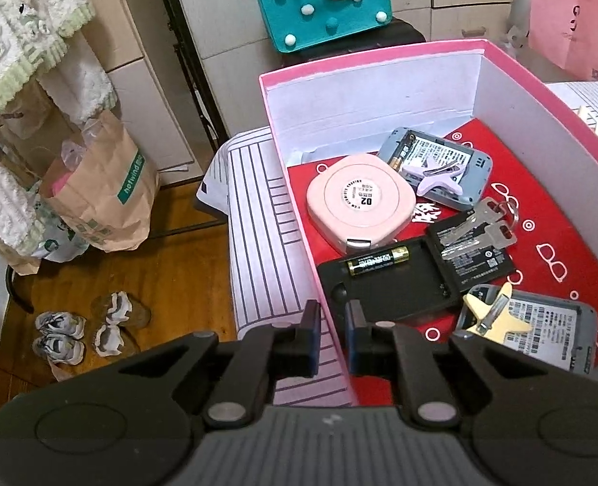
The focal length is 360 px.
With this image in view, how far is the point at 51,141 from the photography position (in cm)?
98.1

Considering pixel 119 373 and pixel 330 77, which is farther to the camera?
pixel 330 77

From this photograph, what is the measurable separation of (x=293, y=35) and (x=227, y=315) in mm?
763

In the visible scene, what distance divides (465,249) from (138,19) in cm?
108.2

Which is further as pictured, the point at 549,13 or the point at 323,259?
the point at 549,13

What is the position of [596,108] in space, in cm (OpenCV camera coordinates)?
(40.5, -18.3, 34.1)

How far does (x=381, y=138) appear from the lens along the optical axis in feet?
1.050

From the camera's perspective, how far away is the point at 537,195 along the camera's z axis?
9.72 inches

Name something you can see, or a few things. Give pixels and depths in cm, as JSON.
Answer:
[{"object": "pink box", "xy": [585, 133], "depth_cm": 17.9}, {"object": "star clip", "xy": [493, 314], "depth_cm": 19.2}, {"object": "black tray", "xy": [387, 283], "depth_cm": 24.2}, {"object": "pink round case", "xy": [360, 200], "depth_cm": 26.3}, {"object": "battery", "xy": [378, 260], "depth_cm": 24.6}, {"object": "pink paper bag", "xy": [574, 25], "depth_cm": 61.0}]

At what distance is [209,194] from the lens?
1.592 ft

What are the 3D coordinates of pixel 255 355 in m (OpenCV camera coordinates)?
(-0.011, 0.027, 0.083)

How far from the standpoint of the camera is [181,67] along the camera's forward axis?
1109 mm

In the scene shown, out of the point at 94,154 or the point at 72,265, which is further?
the point at 72,265

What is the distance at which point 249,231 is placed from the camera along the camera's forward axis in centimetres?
31.7

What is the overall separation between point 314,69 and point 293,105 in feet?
0.117

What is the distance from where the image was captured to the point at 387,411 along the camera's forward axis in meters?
0.061

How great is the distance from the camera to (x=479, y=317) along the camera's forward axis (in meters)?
0.196

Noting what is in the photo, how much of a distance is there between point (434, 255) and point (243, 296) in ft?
0.489
